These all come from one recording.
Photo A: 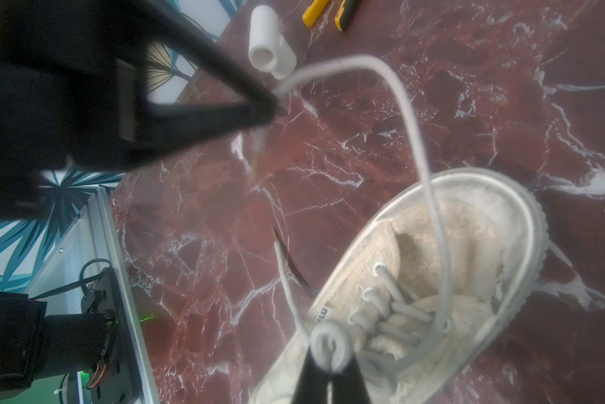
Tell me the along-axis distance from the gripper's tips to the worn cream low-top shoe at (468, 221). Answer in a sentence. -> Along where the gripper points, the separation between its tips and the worn cream low-top shoe at (468, 221) is 5.4 centimeters.
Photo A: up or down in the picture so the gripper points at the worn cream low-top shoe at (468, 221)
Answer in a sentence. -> In the wrist camera image, pointing straight at the worn cream low-top shoe at (468, 221) requires the gripper to move up.
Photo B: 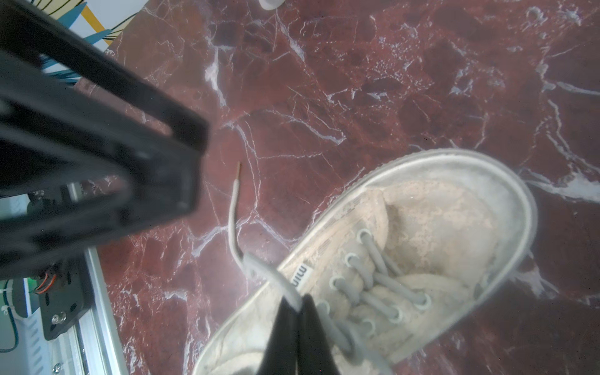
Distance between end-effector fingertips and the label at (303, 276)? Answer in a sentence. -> The gap between the jaw tips and the label at (303, 276) is about 3.2 centimeters.
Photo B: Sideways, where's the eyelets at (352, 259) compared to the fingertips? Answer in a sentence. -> The side offset from the fingertips to the eyelets at (352, 259) works out to 3.3 centimeters to the right.
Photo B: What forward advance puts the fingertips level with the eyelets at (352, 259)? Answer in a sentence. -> Moving straight along its axis, the tool tip reaches the level of the eyelets at (352, 259) after 3.1 centimeters.
